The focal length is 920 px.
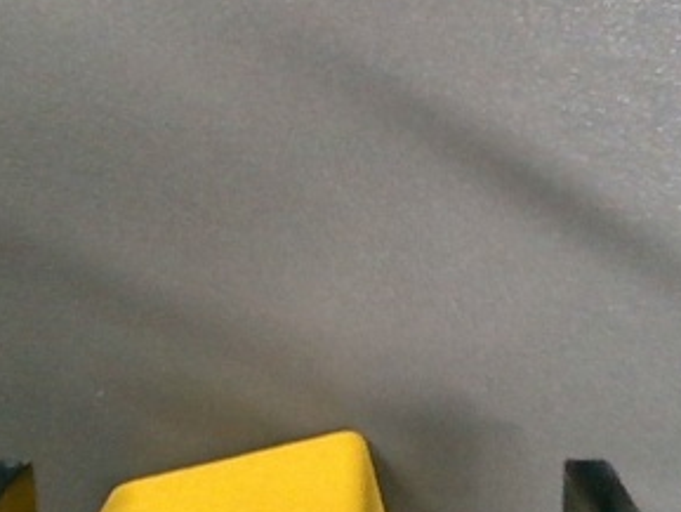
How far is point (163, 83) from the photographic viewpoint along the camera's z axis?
16.7cm

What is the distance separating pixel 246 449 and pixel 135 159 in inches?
2.32

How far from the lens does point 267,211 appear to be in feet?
0.562

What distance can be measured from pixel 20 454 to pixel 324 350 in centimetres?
6.1

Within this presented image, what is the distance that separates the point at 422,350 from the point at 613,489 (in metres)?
0.047

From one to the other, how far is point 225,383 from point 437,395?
0.040 meters

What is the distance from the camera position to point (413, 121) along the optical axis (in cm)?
16.9

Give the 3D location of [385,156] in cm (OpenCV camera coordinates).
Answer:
(0.8, -1.9, 17.0)

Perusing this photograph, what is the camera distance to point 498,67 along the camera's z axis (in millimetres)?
168

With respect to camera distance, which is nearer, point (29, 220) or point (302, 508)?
point (302, 508)

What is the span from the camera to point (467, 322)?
0.575 feet

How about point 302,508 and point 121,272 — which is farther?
point 121,272

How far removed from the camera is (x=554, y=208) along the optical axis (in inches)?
6.77

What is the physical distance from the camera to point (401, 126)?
16.9 centimetres

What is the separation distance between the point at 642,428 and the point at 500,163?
5.8 cm

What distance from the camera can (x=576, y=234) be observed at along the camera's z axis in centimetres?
17.3

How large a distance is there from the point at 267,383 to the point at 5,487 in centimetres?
5.1

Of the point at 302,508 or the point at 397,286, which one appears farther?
the point at 397,286

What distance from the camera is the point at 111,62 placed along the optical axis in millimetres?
167

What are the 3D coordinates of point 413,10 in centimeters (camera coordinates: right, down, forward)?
(1.4, -4.6, 16.6)

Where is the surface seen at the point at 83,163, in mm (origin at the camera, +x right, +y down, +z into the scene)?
(-48, -17, 169)
